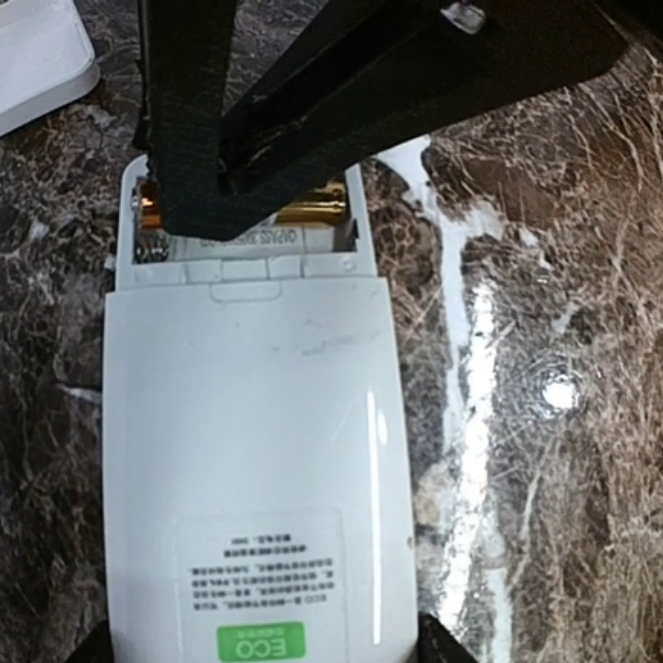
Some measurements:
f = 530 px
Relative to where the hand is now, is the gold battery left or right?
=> Right, I think.
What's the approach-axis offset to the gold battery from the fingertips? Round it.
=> About 2 inches.
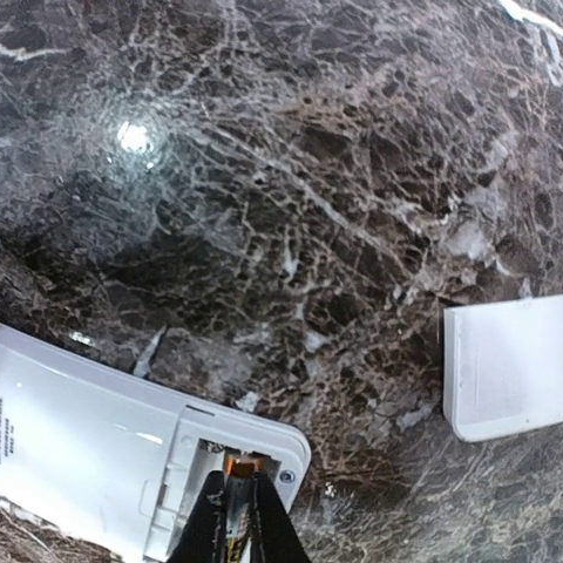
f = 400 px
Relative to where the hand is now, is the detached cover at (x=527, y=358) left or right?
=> Right, I think.
